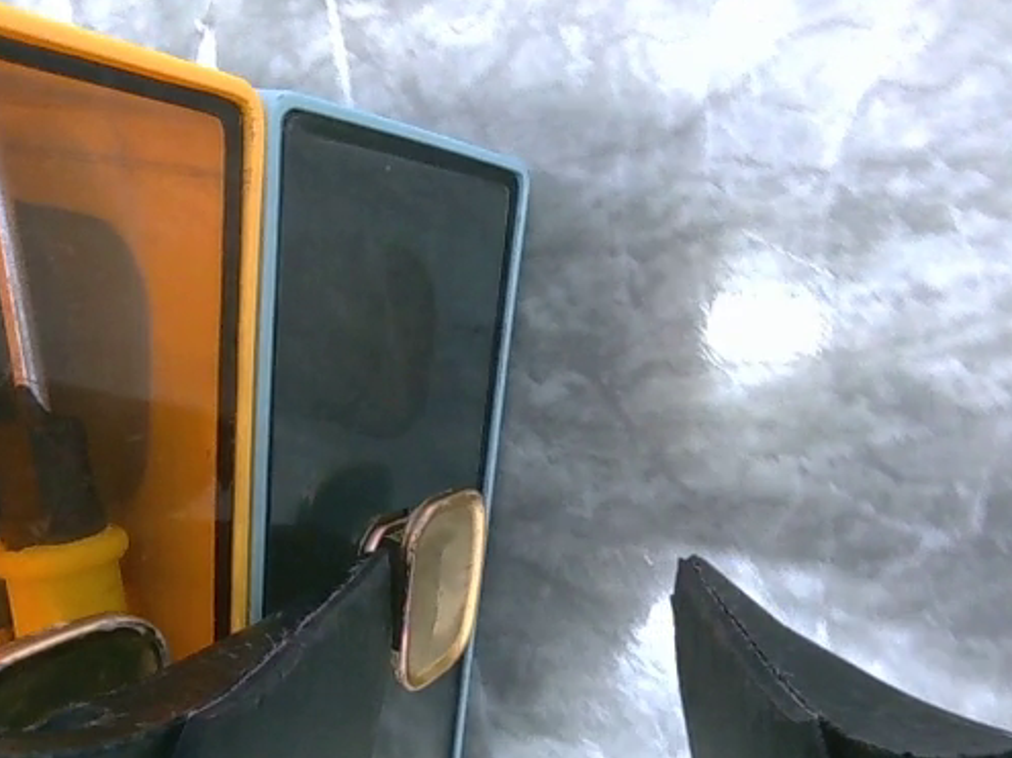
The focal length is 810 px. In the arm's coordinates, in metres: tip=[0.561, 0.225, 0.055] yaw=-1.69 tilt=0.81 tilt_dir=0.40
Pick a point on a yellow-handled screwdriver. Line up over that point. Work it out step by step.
Yellow-handled screwdriver: at (58, 550)
Where the gripper would land: (614, 530)
Error right in the picture ≈ -0.041 m
Error up in the picture ≈ 0.014 m (measured in the arm's xy plane; from this camera angle, the point appears below the landing spot)
Picture right, in the arm's axes = (cos(yaw), sin(yaw)) = (cos(-1.69), sin(-1.69)) = (-0.119, -0.993)
Picture up, in the arm's axes = (-sin(yaw), cos(yaw)) = (0.993, -0.119)
Move = error right · picture right + error up · picture up = -0.041 · (-0.119, -0.993) + 0.014 · (0.993, -0.119) = (0.019, 0.039) m
Target = tip + move = (0.561, 0.225) + (0.019, 0.039) = (0.580, 0.264) m
Distance to move = √(0.019² + 0.039²) = 0.043 m
Already lined up (within 0.02 m)? 0.043 ≥ 0.02, so no
